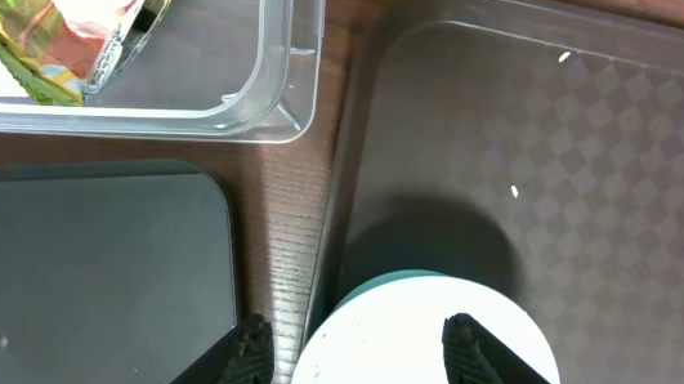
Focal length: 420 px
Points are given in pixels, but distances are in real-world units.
- What is the distance between pixel (255, 181) and pixel (433, 199), measured point to point? Use a full sentence.
- Measured in 3D, the distance from pixel (255, 181) to pixel (433, 199) is 9.3 cm.
- Is pixel (433, 199) less than 16 cm away from where the picture was taken?
- No
- What is the distance between the camera and pixel (101, 142)? Use a full sentence.
- Along the camera's viewing axis, pixel (101, 142) is 21.6 cm out.
- How long would a straight line from pixel (16, 201) to pixel (101, 142) be? Use a full sentence.
- The distance from pixel (16, 201) to pixel (101, 142) is 5.3 cm.
- At what distance from the camera does pixel (255, 181) appear? Use a full sentence.
- The camera sees pixel (255, 181) at a depth of 21.9 cm.
- Between pixel (376, 190) and pixel (528, 345), which is at greater depth? Use a full sentence.
- Given pixel (376, 190) and pixel (528, 345), the farther one from the lens is pixel (376, 190).
